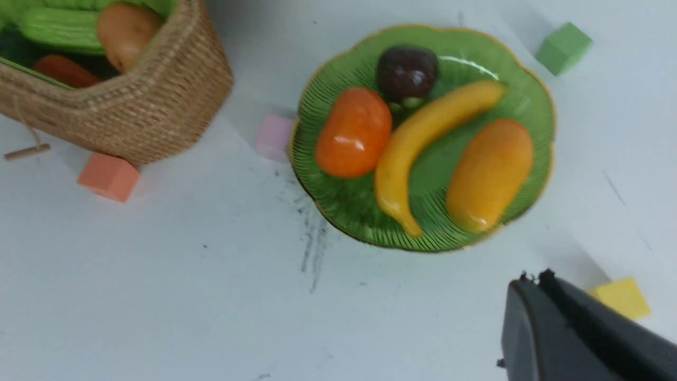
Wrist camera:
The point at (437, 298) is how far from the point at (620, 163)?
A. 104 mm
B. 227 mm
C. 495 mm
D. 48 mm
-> B. 227 mm
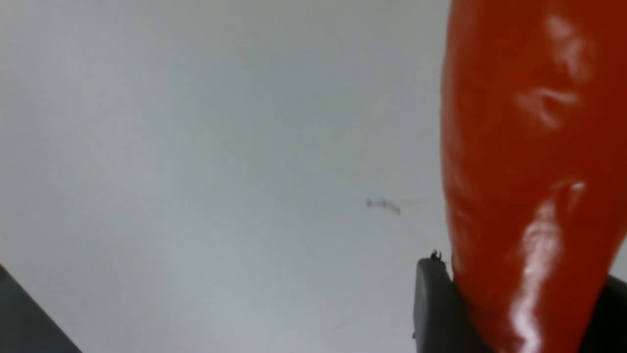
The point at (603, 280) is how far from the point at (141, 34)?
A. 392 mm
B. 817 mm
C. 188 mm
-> C. 188 mm
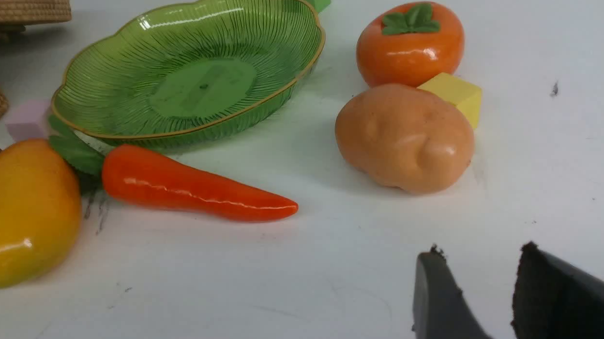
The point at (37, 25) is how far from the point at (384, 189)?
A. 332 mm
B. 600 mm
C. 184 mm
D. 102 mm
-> B. 600 mm
